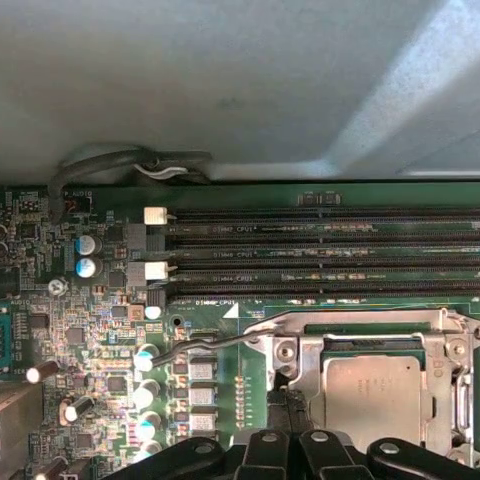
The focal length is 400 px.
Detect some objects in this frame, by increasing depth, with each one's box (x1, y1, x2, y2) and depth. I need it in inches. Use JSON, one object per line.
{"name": "black cable", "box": [48, 149, 158, 224], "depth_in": 4.7}
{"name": "silver cylindrical capacitor", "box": [26, 360, 60, 384], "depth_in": 6.0}
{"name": "silver cylindrical capacitor", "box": [133, 344, 159, 372], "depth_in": 6.1}
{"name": "silver cylindrical capacitor", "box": [133, 380, 160, 410], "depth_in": 6.2}
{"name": "silver cylindrical capacitor", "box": [75, 235, 102, 256], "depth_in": 6.2}
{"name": "silver cylindrical capacitor", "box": [76, 257, 103, 278], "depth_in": 6.2}
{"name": "silver cylindrical capacitor", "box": [136, 411, 162, 441], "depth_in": 6.2}
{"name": "silver cylindrical capacitor", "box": [65, 396, 95, 423], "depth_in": 6.2}
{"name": "silver cylindrical capacitor", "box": [133, 440, 162, 463], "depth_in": 6.4}

